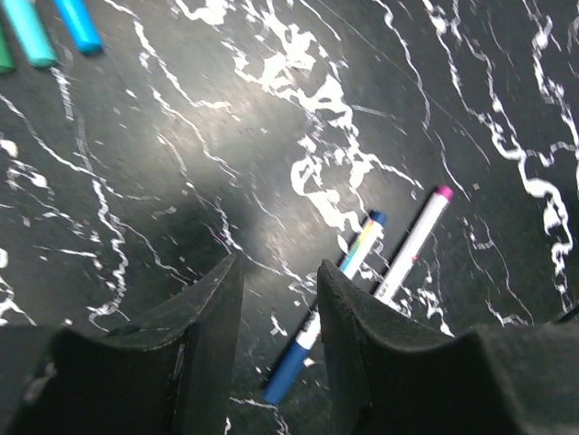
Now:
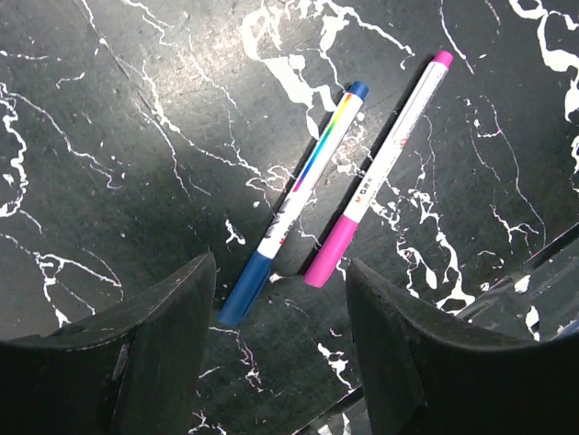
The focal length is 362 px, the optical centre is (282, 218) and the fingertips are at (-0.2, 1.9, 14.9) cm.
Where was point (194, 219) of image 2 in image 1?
[247, 315]
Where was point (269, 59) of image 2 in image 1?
[312, 194]
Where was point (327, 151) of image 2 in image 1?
[355, 263]
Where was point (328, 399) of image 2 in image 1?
out of view
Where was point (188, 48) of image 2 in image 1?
[252, 188]
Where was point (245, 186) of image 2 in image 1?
[288, 290]
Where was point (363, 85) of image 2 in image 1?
[383, 215]
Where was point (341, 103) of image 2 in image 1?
[366, 227]
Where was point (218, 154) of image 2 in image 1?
[269, 265]
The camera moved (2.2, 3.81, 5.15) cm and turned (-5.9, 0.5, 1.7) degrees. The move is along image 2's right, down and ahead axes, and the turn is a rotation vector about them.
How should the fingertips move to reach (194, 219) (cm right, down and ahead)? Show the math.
Match in image 1: (247, 315)
Lens distortion: small
Without the rotation = (247, 315) rotated by (5.9, -0.5, -1.7) degrees = (247, 277)
Parallax in y = 277 − 219 = 58 px
Pixels from centre = 277 − 218 = 59 px
Depth = (focal length × move down − pixels from centre × move ahead) ÷ parallax = (362 × 3.81 − 59 × 5.15) ÷ 58 = (1379.22 − 303.85) ÷ 58 = 1075.37 ÷ 58 = 18.5 cm
Right of the camera = (x − centre x) × depth ÷ focal length = (194 − 282) × 18.5 ÷ 362 = -4.5 cm
Down from the camera = (y − centre y) × depth ÷ focal length = (219 − 218) × 18.5 ÷ 362 = 0.1 cm
From the fingertips = (right, down, depth) − fingertips = (-4.5, 0.1, 18.5) − (-0.2, 1.9, 14.9) = (-4.3, -1.8, 3.6) cm
Between the fingers? no
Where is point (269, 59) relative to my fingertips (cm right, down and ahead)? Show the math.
Match in image 1: (312, 194)
Lens distortion: small
Without the rotation = (312, 194) rotated by (5.9, -0.5, -1.7) degrees = (308, 155)
Parallax in y = 155 − 59 = 96 px
Pixels from centre = 155 − 218 = -63 px
Depth = (focal length × move down − pixels from centre × move ahead) ÷ parallax = (362 × 3.81 − (-63) × 5.15) ÷ 96 = (1379.22 − (-324.45)) ÷ 96 = 1703.67 ÷ 96 = 17.7 cm
Right of the camera = (x − centre x) × depth ÷ focal length = (269 − 282) × 17.7 ÷ 362 = -0.6 cm
Down from the camera = (y − centre y) × depth ÷ focal length = (59 − 218) × 17.7 ÷ 362 = -7.8 cm
From the fingertips = (right, down, depth) − fingertips = (-0.6, -7.8, 17.7) − (-0.2, 1.9, 14.9) = (-0.4, -9.7, 2.8) cm
Between the fingers? no
